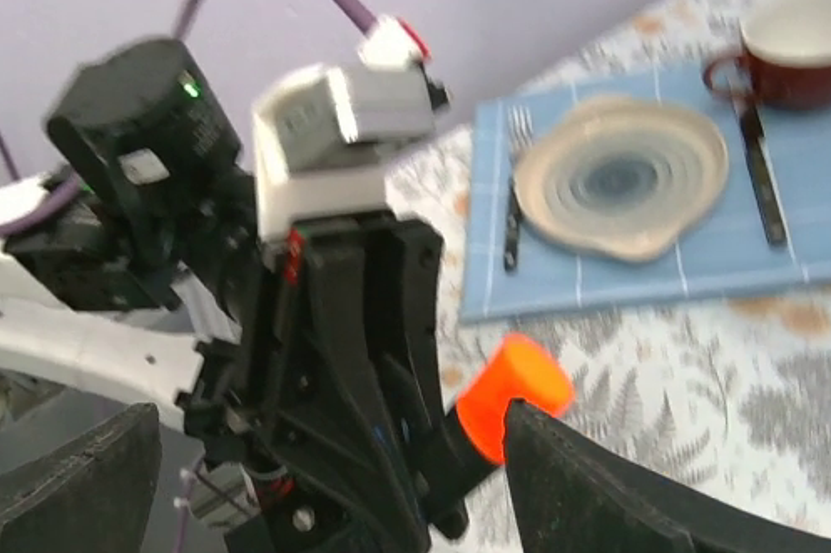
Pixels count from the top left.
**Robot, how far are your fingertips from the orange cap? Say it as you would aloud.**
Seven centimetres

